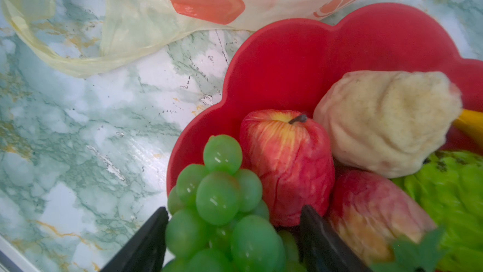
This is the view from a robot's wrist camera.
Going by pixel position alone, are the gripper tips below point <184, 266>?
No
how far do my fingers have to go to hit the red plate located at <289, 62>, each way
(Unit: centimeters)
Right by 4.4 centimetres; up by 5.6 centimetres; forward by 7.9 centimetres
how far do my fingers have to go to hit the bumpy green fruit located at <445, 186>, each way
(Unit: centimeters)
Right by 12.8 centimetres; up by 0.1 centimetres; forward by 1.7 centimetres
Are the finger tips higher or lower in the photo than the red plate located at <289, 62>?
Lower
